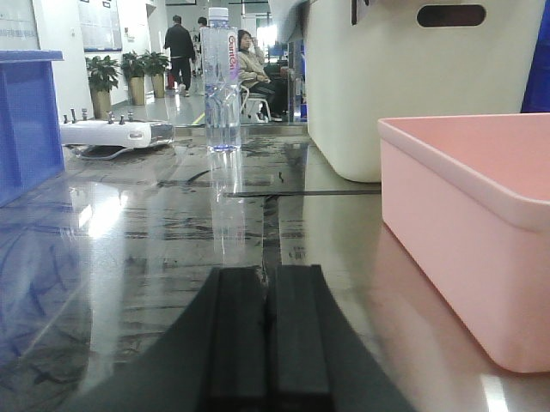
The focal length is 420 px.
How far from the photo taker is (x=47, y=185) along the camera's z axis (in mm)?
539

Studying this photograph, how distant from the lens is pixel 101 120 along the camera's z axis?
0.686m

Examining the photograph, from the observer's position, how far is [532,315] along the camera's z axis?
20.9 centimetres

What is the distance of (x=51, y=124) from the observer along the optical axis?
57.8 centimetres

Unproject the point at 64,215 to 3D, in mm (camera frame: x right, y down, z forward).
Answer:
(-210, 31, 447)

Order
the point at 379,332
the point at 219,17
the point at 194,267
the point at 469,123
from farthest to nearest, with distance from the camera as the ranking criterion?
the point at 219,17
the point at 469,123
the point at 194,267
the point at 379,332

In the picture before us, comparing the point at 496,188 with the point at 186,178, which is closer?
the point at 496,188

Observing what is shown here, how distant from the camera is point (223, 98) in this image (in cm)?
69.7

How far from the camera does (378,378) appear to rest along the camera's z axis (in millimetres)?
71

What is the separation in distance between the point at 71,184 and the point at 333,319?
53.2 centimetres

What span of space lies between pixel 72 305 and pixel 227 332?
0.804ft

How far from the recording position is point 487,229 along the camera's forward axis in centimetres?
22.6

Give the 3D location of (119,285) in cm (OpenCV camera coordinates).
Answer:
(-10.8, 7.3, 31.6)

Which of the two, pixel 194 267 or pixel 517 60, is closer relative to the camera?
pixel 194 267

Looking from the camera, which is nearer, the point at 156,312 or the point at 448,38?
the point at 156,312

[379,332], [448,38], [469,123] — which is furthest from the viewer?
[448,38]

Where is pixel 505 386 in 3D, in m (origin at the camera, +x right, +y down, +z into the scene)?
(0.123, 0.102, 0.217)

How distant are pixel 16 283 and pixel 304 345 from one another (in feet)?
1.019

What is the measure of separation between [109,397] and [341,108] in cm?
48.4

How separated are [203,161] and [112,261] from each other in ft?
1.079

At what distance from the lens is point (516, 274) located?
0.207m

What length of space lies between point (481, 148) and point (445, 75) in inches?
4.46

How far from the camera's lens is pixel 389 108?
0.495m
